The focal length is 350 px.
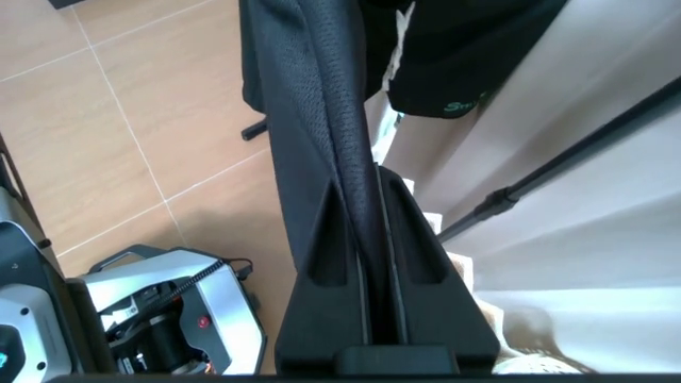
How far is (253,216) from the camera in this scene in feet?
4.045

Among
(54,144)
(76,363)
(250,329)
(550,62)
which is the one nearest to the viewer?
(76,363)

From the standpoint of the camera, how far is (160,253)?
97.1cm

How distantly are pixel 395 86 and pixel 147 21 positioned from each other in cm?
136.4

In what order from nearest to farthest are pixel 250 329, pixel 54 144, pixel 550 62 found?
pixel 550 62 < pixel 250 329 < pixel 54 144

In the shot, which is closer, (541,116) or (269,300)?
(541,116)

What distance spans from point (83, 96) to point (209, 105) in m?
0.482

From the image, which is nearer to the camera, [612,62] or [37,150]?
[612,62]

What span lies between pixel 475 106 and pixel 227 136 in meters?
0.928

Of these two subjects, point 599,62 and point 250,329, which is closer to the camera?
point 599,62

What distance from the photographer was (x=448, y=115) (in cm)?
71.3

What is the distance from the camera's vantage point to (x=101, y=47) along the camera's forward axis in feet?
4.555

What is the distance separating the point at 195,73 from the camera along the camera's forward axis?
138.7 cm

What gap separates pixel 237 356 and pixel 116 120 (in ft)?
3.283

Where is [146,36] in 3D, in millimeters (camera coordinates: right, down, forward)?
(-808, -651, 1423)

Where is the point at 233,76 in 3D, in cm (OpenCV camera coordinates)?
(-43.0, -47.3, 139.9)

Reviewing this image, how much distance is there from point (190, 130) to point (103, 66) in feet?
1.530

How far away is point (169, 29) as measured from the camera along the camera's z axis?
4.730ft

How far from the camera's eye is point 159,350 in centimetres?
91.1

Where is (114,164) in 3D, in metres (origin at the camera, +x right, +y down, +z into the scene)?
(-0.822, -0.099, 1.243)

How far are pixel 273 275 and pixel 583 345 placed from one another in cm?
92.8

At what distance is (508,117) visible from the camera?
26.44 inches

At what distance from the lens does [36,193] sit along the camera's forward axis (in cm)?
118.6
